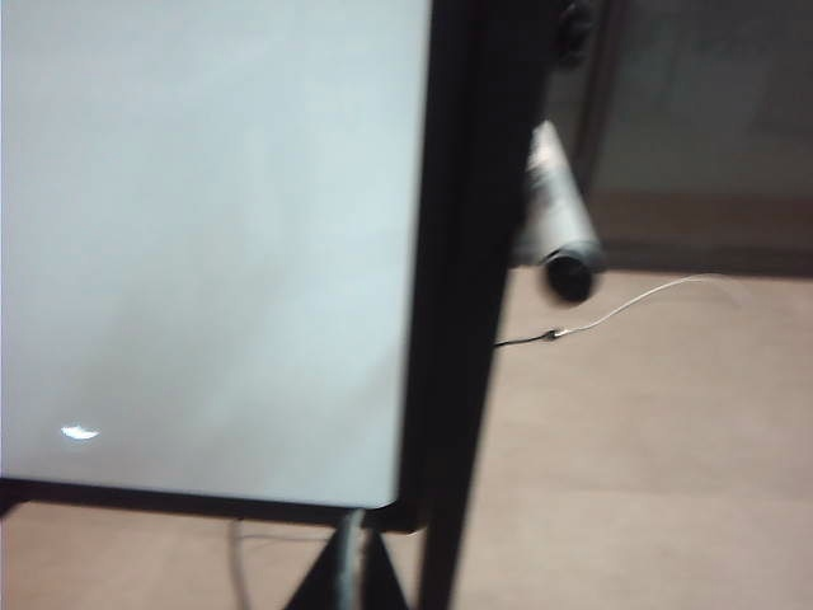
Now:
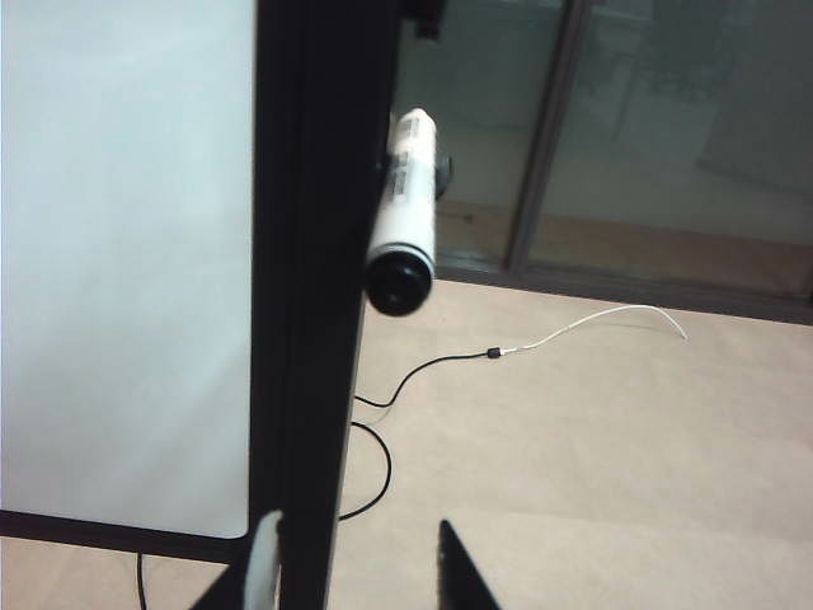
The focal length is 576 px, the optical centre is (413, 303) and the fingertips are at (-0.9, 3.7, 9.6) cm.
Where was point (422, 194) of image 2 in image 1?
[573, 198]
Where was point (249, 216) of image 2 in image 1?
[408, 231]
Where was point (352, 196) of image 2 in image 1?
[503, 205]
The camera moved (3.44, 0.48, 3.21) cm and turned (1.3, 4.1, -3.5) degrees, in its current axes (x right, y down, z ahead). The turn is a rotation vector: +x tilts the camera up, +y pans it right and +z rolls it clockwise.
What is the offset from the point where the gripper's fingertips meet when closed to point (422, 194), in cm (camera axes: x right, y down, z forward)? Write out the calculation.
Match in image 1: (573, 198)
Lens distortion: small
Corrected for the turn = (573, 198) rotated by (-1.3, -4.1, 3.5) degrees = (534, 222)
Disparity in x = 534 - 422 = 112 px
Pixels from centre = 534 - 413 = 121 px
Depth = (focal length · move right - pixels from centre · move ahead) / disparity = (576 · 3.44 - 121 · 3.21) / 112 = (1981.44 - 388.41) / 112 = 1593.03 / 112 = 14.2 cm
Right of the camera = (x - centre x) · depth / focal length = (422 - 413) · 14.2 / 576 = 0.2 cm
Down from the camera = (y - centre y) · depth / focal length = (194 - 303) · 14.2 / 576 = -2.7 cm
From the fingertips = (right, down, depth) - fingertips = (0.2, -2.7, 14.2) - (-0.9, 3.7, 9.6) = (1.1, -6.4, 4.6) cm
Would the fingertips close on that exact spot? no
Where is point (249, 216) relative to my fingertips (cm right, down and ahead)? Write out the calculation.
Match in image 1: (408, 231)
Lens distortion: small
Corrected for the turn = (408, 231) rotated by (-1.3, -4.1, 3.5) degrees = (371, 243)
Disparity in x = 371 - 249 = 122 px
Pixels from centre = 371 - 413 = -42 px
Depth = (focal length · move right - pixels from centre · move ahead) / disparity = (576 · 3.44 - (-42) · 3.21) / 122 = (1981.44 - (-134.82)) / 122 = 2116.26 / 122 = 17.3 cm
Right of the camera = (x - centre x) · depth / focal length = (249 - 413) · 17.3 / 576 = -4.9 cm
Down from the camera = (y - centre y) · depth / focal length = (216 - 303) · 17.3 / 576 = -2.6 cm
From the fingertips = (right, down, depth) - fingertips = (-4.9, -2.6, 17.3) - (-0.9, 3.7, 9.6) = (-4.0, -6.3, 7.7) cm
Would the fingertips close on that exact spot? no
